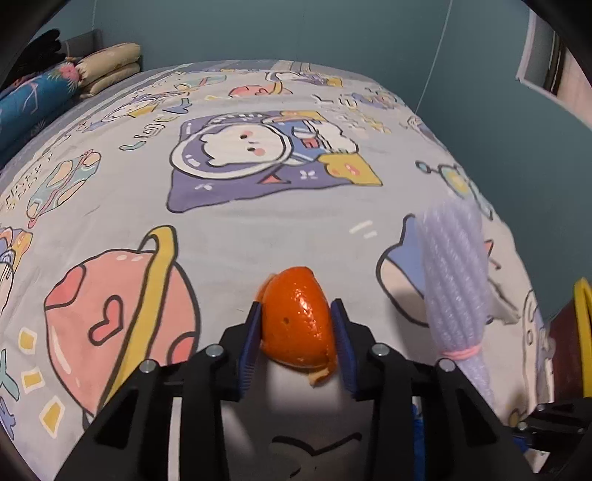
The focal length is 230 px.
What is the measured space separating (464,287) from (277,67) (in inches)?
46.71

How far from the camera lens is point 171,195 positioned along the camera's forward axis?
0.665 feet

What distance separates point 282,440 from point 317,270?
121 mm

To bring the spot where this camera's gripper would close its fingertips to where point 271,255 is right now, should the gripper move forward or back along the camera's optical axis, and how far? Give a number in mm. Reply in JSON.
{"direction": "forward", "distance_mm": 42}

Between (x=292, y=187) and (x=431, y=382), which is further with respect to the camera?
(x=292, y=187)

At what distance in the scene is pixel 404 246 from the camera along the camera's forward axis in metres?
0.201

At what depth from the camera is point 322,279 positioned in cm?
16.6

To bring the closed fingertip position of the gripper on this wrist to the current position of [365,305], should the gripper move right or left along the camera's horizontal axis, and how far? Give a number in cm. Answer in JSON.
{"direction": "right", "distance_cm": 5.1}

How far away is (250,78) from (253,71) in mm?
190

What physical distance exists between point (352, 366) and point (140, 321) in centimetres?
13.7

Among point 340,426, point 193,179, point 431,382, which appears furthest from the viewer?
point 193,179

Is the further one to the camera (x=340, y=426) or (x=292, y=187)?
(x=292, y=187)

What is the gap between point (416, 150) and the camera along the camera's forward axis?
347mm

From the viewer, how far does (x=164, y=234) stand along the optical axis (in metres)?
0.172

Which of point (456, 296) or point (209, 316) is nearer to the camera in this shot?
point (456, 296)

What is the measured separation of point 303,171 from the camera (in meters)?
0.247

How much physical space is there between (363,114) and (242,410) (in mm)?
528

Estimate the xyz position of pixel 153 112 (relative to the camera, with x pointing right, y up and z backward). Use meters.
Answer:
(-0.306, 0.298, -0.347)

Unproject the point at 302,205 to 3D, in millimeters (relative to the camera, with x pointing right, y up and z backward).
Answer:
(6, 44, -213)

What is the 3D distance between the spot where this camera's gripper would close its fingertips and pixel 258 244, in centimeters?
6.9

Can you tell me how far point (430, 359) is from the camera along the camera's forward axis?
0.132 meters

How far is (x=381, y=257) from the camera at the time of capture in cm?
18.7

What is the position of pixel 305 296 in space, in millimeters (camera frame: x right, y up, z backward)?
(4, -22, -112)

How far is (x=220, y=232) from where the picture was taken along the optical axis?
180 millimetres

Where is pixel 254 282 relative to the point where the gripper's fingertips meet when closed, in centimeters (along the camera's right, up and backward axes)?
(-2.9, 1.3, -2.6)

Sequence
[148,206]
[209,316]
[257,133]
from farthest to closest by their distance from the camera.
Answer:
1. [257,133]
2. [148,206]
3. [209,316]

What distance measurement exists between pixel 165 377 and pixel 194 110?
1.519 ft
